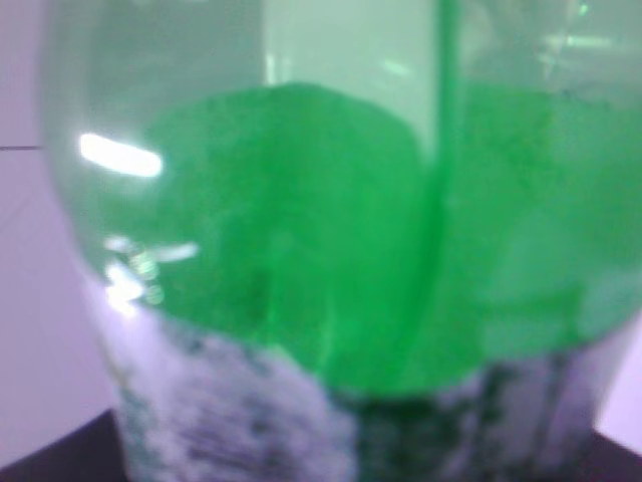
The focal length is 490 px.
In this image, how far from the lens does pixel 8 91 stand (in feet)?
1.18

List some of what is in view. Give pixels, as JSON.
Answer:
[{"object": "bottle", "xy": [331, 251]}]
